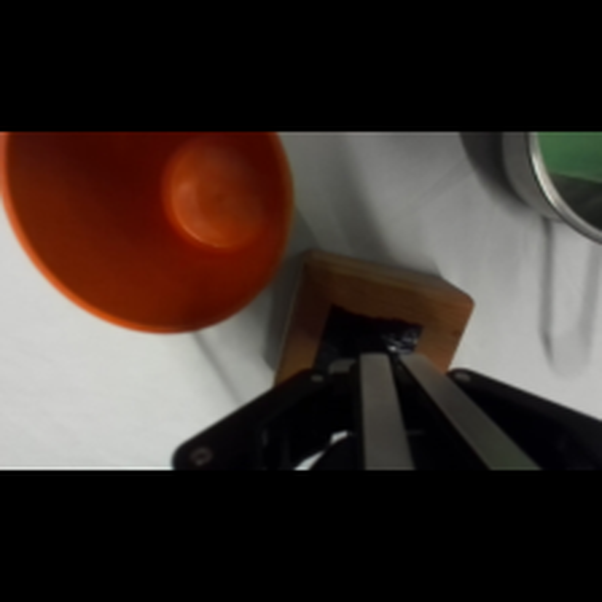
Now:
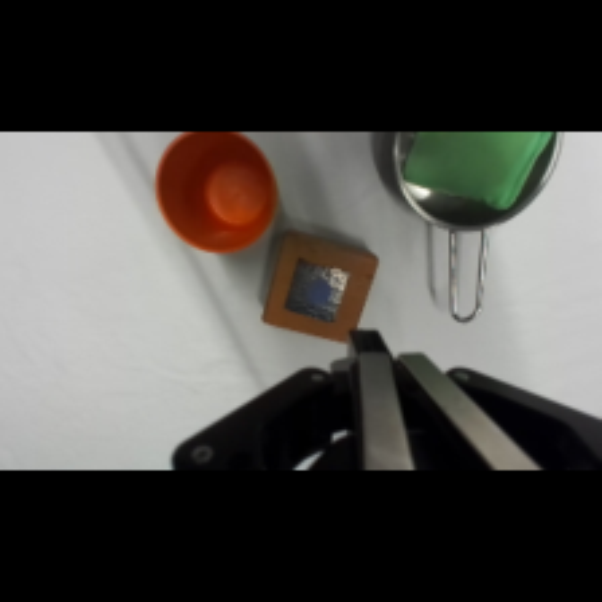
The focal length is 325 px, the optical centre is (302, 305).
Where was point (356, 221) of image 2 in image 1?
[423, 234]
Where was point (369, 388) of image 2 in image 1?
on the gripper
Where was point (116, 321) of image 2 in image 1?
[49, 398]
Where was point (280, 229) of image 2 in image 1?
[297, 251]
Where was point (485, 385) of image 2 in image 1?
on the gripper
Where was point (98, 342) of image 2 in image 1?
[25, 428]
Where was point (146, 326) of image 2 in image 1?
[95, 404]
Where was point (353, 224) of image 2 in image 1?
[419, 238]
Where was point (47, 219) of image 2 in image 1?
out of view
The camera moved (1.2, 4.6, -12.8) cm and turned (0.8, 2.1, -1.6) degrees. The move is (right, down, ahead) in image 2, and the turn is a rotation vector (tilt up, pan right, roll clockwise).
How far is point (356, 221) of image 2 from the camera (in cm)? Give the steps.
In image 1: (423, 234)
Lens distortion: small
Corrected for the turn = (423, 234) rotated by (-0.8, -2.1, 1.6) degrees = (411, 243)
Shift in x = 411 − 356 = 55 px
Pixels from centre = 411 − 302 = 109 px
Depth = (focal length × move right − pixels from centre × move ahead) / shift = (325 × 1.2 − 109 × (-12.8)) / 55 = (390 − (-1395.2)) / 55 = 1785.2 / 55 = 32.5 cm
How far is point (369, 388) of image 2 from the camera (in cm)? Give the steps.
In image 1: it moves with the camera, so can't triangulate
Depth by eye ≈ 9.7 cm
